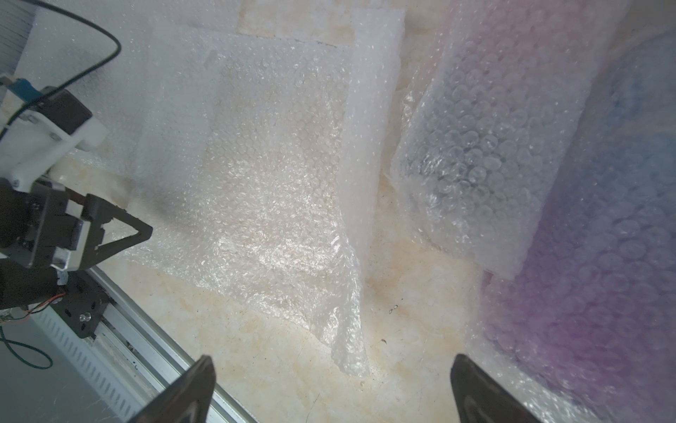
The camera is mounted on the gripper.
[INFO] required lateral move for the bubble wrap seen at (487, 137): right
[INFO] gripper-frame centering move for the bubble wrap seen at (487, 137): right by 3.6 in, up by 2.6 in
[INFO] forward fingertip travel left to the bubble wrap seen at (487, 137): 3.4 in
